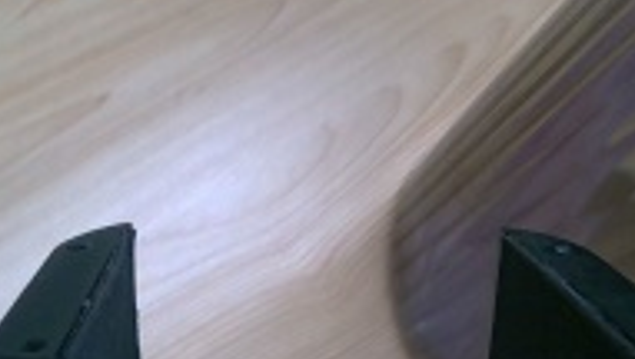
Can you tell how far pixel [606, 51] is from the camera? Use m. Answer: 0.20 metres.
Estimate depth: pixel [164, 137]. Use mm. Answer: 283 millimetres.
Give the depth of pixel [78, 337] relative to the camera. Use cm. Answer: 7 centimetres.
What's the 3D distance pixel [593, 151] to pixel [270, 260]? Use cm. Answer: 13 centimetres.
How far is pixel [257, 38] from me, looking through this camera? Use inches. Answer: 13 inches.
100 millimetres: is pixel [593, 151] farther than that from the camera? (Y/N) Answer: Y.
